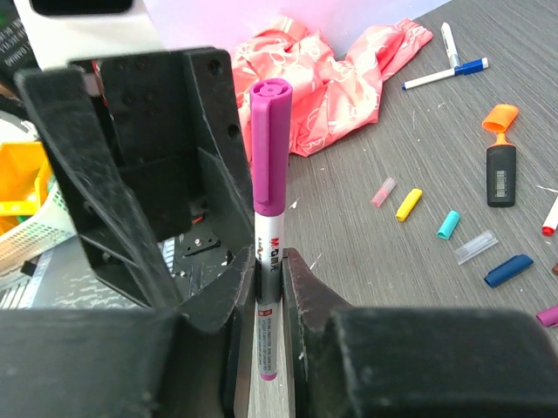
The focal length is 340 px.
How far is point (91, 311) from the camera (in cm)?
3.4
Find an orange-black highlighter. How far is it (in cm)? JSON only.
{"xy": [500, 152], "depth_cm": 36.9}
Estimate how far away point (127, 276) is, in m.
0.167
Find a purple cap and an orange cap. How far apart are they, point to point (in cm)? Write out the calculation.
Purple cap: pixel (270, 95), depth ≈ 9.4 cm
Orange cap: pixel (502, 115), depth ≈ 39.6 cm
Offset across the image ≈ 28.0 cm
Depth offset = 39.6 − 9.4 = 30.2 cm
Total distance = √(offset across the image² + depth offset²) = √(28.0² + 30.2²) = 41.2 cm
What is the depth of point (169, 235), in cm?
19.8
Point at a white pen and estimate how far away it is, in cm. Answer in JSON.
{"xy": [446, 30], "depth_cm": 53.5}
